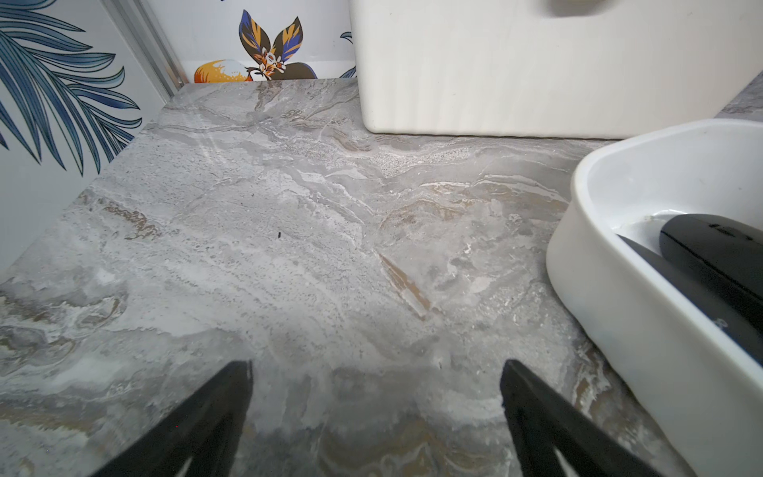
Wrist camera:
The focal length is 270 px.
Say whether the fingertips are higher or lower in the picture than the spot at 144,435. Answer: higher
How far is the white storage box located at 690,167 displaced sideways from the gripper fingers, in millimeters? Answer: right by 196 millimetres
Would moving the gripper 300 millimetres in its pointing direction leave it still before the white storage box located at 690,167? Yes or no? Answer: no
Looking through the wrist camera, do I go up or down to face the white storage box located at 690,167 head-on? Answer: up
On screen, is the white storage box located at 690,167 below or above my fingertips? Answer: above
